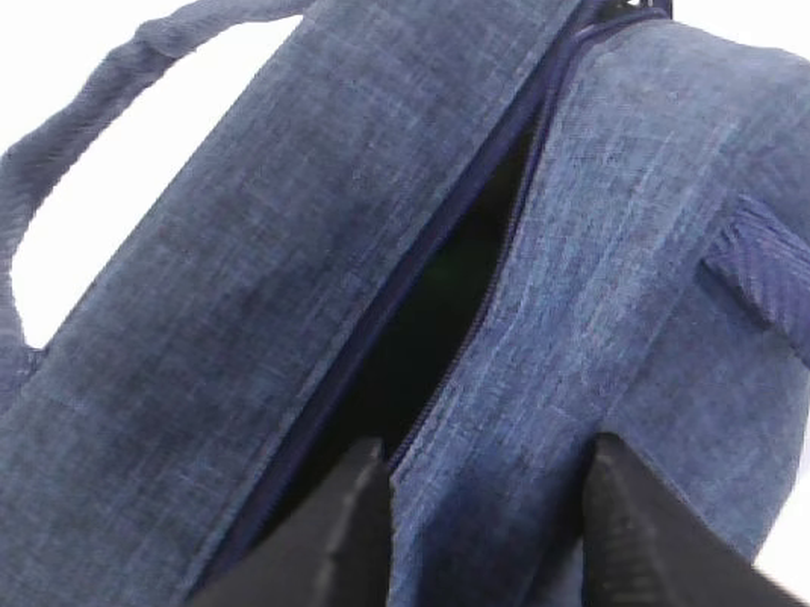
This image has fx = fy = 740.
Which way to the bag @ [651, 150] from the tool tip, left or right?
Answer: Right, that's it.
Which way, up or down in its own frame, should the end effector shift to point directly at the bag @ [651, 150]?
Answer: To aim directly at the bag @ [651, 150], the end effector must shift, in its own frame, up.
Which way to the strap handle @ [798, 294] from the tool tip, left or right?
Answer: Right, that's it.
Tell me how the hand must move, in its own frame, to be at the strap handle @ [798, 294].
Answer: You'd move 49 mm to the right, 31 mm up and 6 mm forward.
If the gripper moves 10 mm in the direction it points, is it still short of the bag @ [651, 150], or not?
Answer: yes
